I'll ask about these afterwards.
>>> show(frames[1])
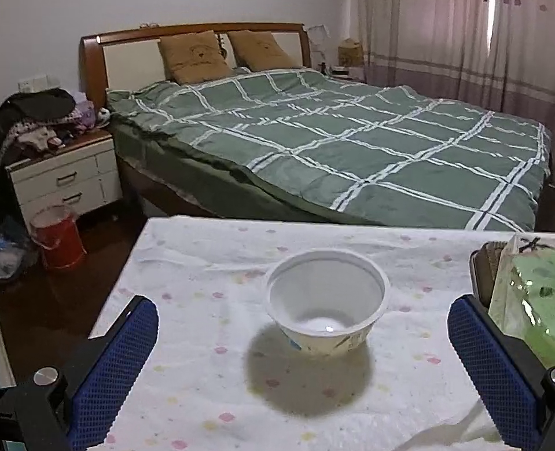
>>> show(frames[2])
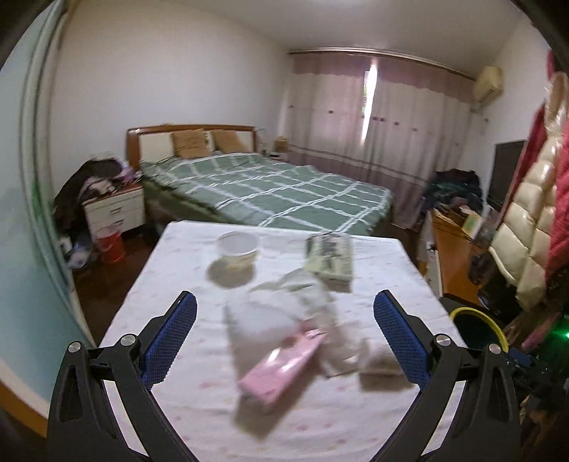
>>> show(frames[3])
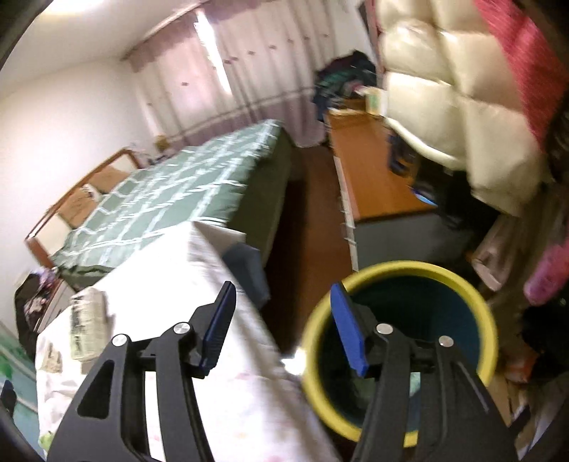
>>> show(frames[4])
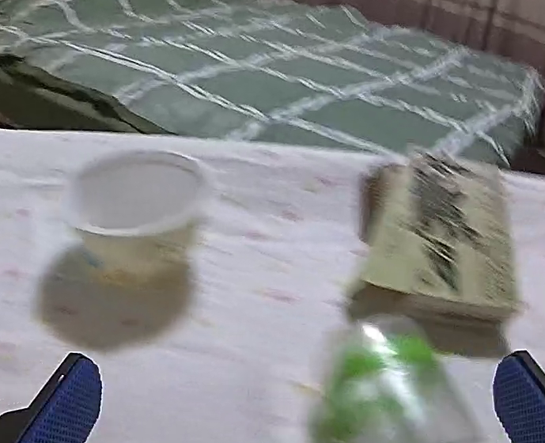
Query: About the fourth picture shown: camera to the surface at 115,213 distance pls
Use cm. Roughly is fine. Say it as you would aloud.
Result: Thirty centimetres.
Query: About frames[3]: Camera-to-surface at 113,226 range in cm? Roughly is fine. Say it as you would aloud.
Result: One hundred twenty-three centimetres.
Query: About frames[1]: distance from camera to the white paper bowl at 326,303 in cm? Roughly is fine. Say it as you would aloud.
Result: Thirty centimetres.
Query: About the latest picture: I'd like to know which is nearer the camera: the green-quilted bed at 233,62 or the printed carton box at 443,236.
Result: The printed carton box.
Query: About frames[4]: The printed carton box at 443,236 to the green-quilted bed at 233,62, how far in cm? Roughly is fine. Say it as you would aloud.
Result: One hundred twenty-one centimetres.
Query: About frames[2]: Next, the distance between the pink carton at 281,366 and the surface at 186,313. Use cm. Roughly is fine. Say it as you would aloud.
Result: Sixteen centimetres.
